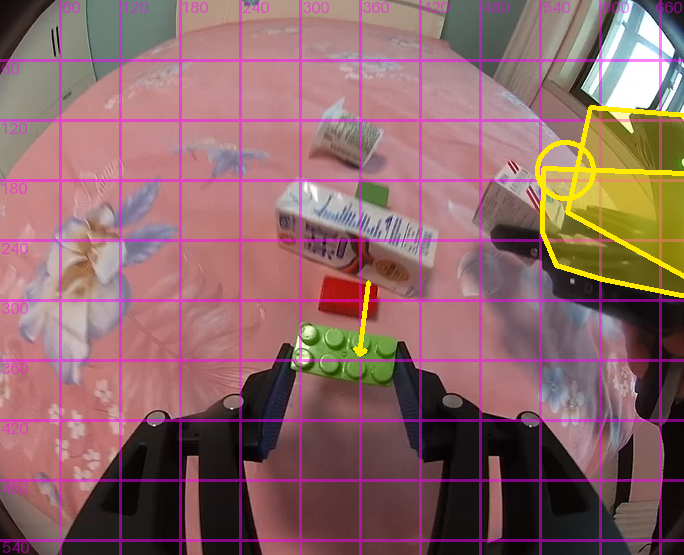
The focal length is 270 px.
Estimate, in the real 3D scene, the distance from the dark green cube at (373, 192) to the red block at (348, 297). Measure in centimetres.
It's about 10.6 cm.
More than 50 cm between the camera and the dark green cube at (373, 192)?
no
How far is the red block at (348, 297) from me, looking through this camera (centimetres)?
Estimated at 18.8 cm.
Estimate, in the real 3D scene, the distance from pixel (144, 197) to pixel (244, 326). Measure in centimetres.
Approximately 19.7 cm.
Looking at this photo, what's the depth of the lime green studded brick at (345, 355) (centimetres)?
Close to 10.6 cm.
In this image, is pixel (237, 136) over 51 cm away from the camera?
no
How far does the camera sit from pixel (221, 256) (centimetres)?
Estimated at 20.5 cm.
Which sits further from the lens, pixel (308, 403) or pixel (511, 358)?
Pixel (511, 358) is deeper.
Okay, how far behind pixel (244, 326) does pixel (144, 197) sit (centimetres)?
4.7 cm farther.
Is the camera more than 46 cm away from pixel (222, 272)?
no
